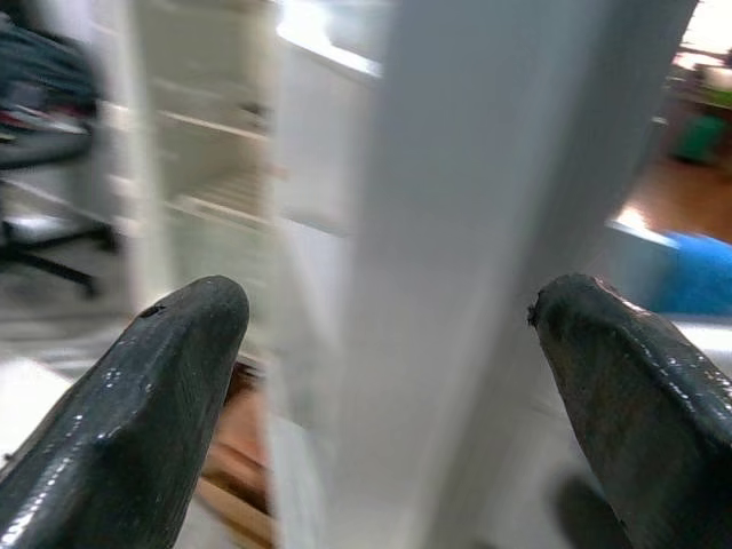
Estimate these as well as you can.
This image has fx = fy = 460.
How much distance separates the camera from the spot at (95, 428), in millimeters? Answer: 56
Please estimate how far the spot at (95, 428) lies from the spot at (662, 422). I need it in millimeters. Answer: 74
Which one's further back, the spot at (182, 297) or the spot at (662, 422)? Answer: spot at (182, 297)
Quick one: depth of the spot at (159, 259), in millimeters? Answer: 948
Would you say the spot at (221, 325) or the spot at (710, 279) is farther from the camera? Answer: spot at (710, 279)
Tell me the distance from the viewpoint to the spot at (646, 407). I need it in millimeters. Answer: 67
